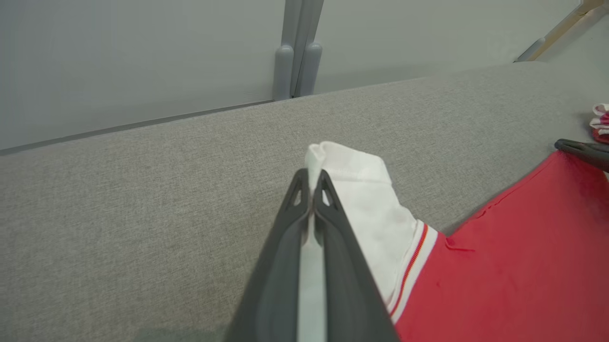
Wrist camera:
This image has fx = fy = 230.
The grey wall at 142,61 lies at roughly 15.4 inches from the camera.
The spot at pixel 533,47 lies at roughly 33.6 inches from the camera.
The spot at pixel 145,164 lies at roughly 7.3 inches from the camera.
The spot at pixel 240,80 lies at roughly 20.1 inches from the camera.
